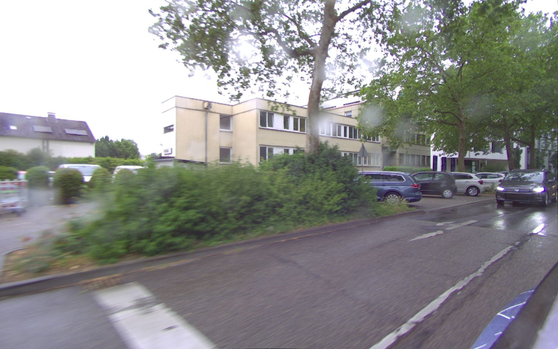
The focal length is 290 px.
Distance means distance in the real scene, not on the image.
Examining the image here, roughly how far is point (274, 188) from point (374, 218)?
11.1ft

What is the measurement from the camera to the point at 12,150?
4034 centimetres

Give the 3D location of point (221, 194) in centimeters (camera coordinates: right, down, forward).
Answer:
(-115, 47, 618)

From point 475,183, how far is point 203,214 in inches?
703

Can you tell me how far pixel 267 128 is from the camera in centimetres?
2380

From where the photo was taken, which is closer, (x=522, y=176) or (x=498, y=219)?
(x=498, y=219)

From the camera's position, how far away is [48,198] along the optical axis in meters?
11.8

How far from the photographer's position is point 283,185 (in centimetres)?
750

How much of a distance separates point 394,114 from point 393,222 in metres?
14.3

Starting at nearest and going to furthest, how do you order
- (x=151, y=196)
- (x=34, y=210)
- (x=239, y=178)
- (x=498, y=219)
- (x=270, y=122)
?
(x=151, y=196) < (x=239, y=178) < (x=498, y=219) < (x=34, y=210) < (x=270, y=122)

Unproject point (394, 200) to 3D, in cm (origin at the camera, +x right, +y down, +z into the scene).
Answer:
(438, 102, 1059)

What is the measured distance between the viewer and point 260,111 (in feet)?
77.1

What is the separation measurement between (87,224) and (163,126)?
2076 cm

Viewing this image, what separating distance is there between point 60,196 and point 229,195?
927 cm

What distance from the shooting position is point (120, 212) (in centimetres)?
487

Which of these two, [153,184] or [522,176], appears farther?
[522,176]

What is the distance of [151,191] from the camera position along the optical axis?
5.10 m

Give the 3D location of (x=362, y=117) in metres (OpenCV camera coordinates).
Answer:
(6.17, -3.66, 20.41)

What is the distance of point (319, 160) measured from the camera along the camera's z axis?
9484 mm

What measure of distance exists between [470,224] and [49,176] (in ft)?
49.5

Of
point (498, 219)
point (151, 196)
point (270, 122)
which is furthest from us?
point (270, 122)

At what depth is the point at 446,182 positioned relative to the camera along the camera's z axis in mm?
15928

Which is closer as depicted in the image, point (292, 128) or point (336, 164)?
point (336, 164)
